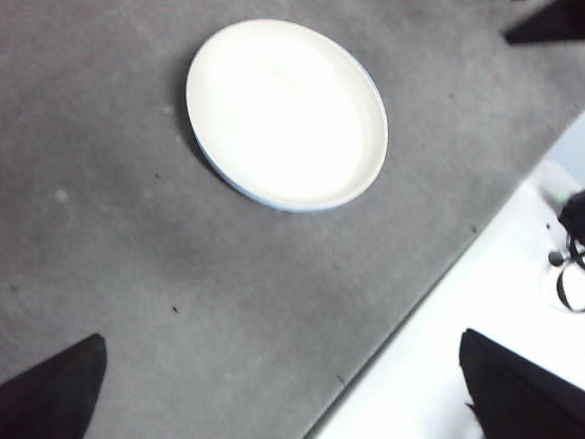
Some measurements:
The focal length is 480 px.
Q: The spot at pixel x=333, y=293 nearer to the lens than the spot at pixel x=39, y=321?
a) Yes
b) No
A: b
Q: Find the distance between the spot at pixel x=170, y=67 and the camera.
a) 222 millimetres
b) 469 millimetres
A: b
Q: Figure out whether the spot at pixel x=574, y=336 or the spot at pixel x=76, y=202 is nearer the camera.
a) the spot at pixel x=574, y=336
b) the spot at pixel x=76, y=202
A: b
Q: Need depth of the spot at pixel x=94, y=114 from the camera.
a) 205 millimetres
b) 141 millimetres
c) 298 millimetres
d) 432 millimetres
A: d
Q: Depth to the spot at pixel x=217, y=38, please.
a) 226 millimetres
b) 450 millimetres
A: b
